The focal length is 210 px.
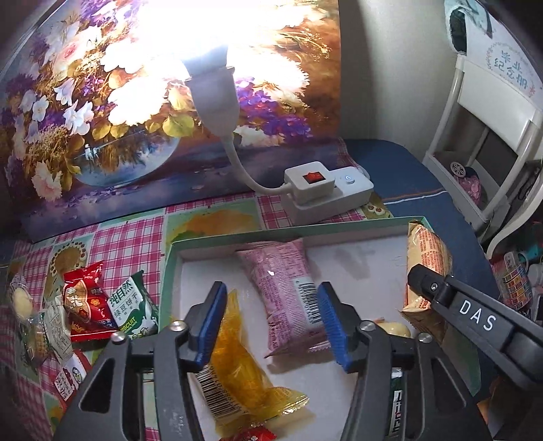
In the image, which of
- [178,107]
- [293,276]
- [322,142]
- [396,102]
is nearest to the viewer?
[293,276]

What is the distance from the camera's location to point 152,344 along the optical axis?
6.7 cm

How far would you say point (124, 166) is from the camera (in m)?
0.204

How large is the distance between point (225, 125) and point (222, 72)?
41 mm

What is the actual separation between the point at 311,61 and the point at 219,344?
28.5 cm

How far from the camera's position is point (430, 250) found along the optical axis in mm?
131

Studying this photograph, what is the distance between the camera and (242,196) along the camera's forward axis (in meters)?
0.265

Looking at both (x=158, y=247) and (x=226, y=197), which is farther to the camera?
(x=226, y=197)

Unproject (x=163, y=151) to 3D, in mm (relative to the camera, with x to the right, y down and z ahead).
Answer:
(-126, -96, 208)

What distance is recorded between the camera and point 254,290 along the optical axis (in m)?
0.188

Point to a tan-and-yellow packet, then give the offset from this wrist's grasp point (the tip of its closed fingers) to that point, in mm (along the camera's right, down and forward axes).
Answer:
[428,251], offset (127, -20, 2)

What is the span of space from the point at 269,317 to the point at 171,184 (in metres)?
0.197

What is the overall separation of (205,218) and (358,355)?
8.71 inches

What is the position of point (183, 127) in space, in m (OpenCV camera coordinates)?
(-0.098, -0.119, 0.197)

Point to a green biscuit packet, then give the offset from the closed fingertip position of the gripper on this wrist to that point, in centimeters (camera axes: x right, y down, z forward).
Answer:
(136,305), offset (-12.1, 3.1, 2.1)

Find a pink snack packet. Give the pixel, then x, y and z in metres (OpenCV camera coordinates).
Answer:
[288, 299], at (0.013, 0.048, 0.147)

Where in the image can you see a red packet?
[85,302]

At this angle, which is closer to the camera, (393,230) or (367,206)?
(393,230)

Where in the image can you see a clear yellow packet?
(238, 366)

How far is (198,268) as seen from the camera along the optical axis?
0.659 ft

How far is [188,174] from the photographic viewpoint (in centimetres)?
23.4

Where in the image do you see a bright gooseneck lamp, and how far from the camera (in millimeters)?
(210, 78), 106 millimeters

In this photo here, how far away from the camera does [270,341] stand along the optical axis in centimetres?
13.8
